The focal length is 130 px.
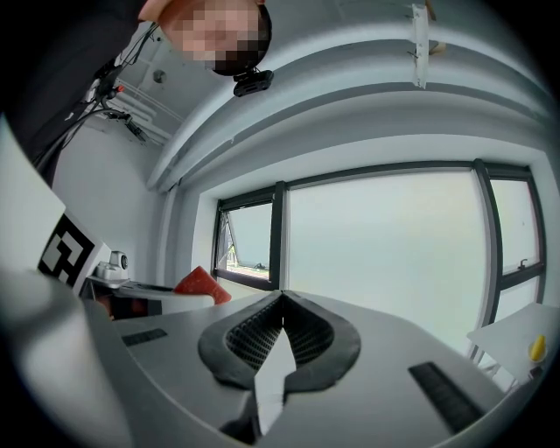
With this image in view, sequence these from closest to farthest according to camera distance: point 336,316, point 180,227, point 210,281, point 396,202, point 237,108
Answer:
point 336,316, point 210,281, point 237,108, point 396,202, point 180,227

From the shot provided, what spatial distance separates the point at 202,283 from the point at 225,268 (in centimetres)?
157.5

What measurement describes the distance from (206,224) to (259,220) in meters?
0.639

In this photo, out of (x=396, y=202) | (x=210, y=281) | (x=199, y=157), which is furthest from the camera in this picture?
(x=199, y=157)

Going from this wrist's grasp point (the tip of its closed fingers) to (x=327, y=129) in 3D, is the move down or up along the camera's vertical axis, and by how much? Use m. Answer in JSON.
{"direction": "up", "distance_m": 0.612}

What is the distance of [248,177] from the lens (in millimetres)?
1027

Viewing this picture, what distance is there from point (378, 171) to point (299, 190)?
2.025ft

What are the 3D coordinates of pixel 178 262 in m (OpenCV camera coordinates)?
(-1.366, 0.527, 1.446)

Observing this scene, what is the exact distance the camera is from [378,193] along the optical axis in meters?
0.777

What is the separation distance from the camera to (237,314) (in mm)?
67

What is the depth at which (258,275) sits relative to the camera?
1.365 m

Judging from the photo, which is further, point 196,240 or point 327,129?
point 196,240

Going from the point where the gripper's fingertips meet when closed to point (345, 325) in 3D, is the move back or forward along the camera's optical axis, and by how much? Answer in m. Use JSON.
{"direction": "back", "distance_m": 0.049}

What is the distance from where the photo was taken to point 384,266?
691 millimetres

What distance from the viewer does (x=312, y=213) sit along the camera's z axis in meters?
1.005

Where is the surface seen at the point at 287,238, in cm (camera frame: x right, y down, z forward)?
(4.6, 12.4, 105.4)

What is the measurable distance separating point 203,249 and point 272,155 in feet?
3.989

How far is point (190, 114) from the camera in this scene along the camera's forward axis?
630 mm

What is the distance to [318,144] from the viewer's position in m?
0.694

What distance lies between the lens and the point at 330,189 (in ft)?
3.153

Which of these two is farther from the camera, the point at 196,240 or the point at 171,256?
the point at 171,256

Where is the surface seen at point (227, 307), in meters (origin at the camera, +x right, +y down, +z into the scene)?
(-0.036, 0.056, 0.075)

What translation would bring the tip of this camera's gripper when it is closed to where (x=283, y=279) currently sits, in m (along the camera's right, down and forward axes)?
(0.017, 0.384, 0.867)

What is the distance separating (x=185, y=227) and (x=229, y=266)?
2.447ft

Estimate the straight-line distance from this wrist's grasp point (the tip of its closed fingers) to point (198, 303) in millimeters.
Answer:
96

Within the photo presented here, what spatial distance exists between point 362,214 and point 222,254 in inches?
59.33
